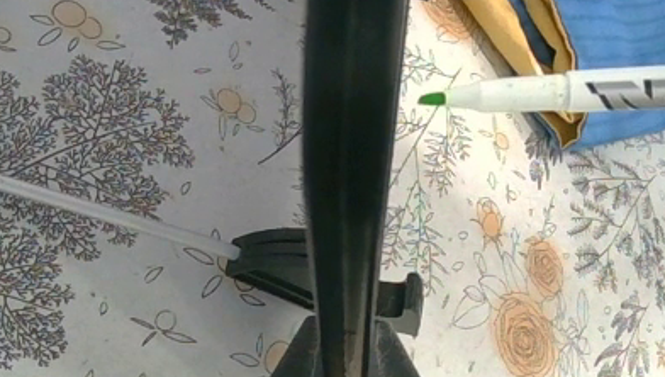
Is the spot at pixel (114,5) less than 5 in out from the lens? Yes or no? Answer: no
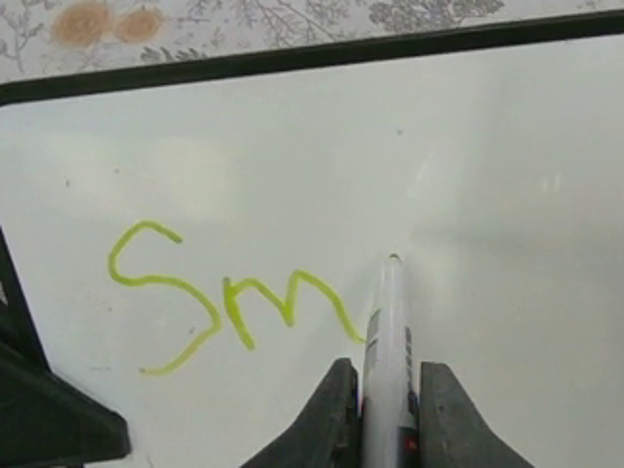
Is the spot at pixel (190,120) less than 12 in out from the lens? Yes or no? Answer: yes
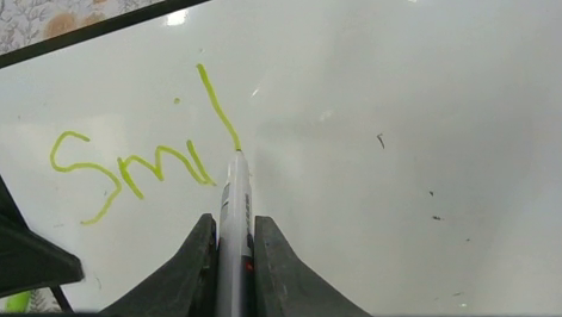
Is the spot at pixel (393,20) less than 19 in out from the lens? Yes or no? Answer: yes
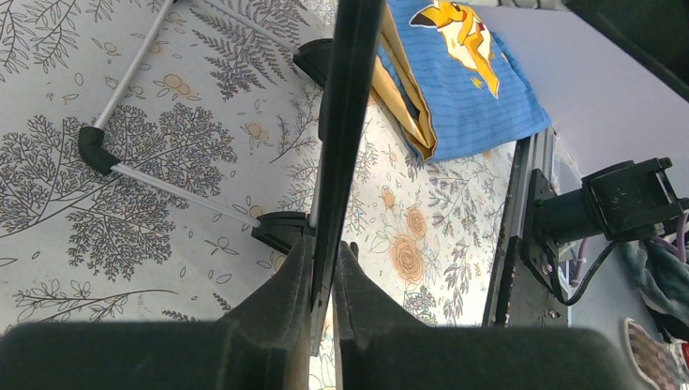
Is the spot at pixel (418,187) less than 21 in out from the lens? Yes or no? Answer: yes
